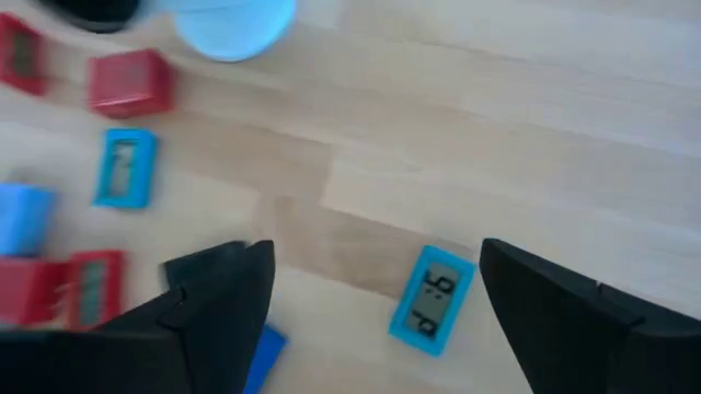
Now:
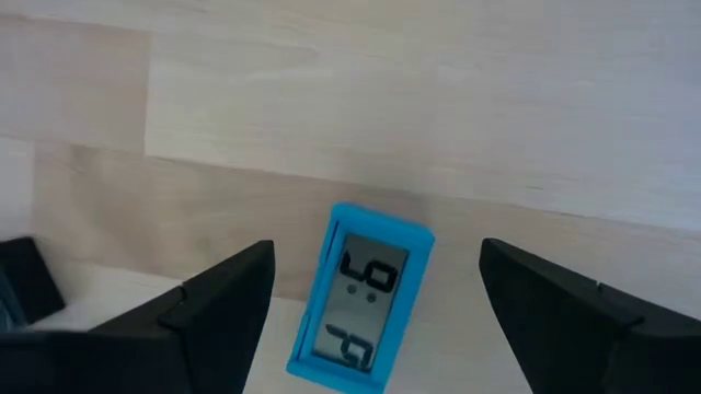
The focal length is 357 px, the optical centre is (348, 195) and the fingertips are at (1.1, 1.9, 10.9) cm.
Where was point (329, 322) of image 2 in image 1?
[414, 308]
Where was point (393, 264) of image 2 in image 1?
[452, 279]
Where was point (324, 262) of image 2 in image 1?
[415, 274]
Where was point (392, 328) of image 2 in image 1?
[449, 315]
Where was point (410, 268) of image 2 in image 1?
[461, 282]
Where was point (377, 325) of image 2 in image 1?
[440, 312]
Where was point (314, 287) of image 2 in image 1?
[408, 288]
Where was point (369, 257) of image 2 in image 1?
[439, 275]
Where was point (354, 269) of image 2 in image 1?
[431, 280]
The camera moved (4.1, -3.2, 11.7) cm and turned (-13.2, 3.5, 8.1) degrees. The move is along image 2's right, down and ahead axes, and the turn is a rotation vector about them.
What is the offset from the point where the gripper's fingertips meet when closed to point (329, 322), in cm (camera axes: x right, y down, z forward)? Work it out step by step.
In image 1: (414, 308)
Lens distortion: small
With the camera's turn undone = (414, 308) rotated by (13.2, -3.5, -8.1) degrees = (398, 214)
Shift in y = 214 - 322 = -108 px
Pixels from centre = 214 - 195 = 19 px
Depth = (focal length · move down - pixels from centre · move ahead) / shift = (357 · (-3.2) - 19 · 11.7) / (-108) = (-1142.4 - 222.3) / (-108) = -1364.7 / (-108) = 12.6 cm
Right of the camera = (x - centre x) · depth / focal length = (329 - 348) · 12.6 / 357 = -0.7 cm
Down from the camera = (y - centre y) · depth / focal length = (322 - 195) · 12.6 / 357 = 4.5 cm
Offset = (right, down, depth) - fingertips = (-0.7, 4.5, 12.6) - (1.1, 1.9, 10.9) = (-1.8, 2.6, 1.7) cm
Would the fingertips close on that exact spot? no
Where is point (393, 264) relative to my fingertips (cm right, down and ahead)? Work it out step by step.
In image 1: (452, 279)
Lens distortion: small
With the camera's turn undone = (452, 279) rotated by (13.2, -3.5, -8.1) degrees = (431, 182)
Shift in y = 182 - 264 = -82 px
Pixels from centre = 182 - 195 = -13 px
Depth = (focal length · move down - pixels from centre · move ahead) / shift = (357 · (-3.2) - (-13) · 11.7) / (-82) = (-1142.4 - (-152.1)) / (-82) = -990.3 / (-82) = 12.1 cm
Right of the camera = (x - centre x) · depth / focal length = (393 - 348) · 12.1 / 357 = 1.5 cm
Down from the camera = (y - centre y) · depth / focal length = (264 - 195) · 12.1 / 357 = 2.3 cm
Offset = (right, down, depth) - fingertips = (1.5, 2.3, 12.1) - (1.1, 1.9, 10.9) = (0.4, 0.4, 1.2) cm
Would the fingertips close on that exact spot? maybe
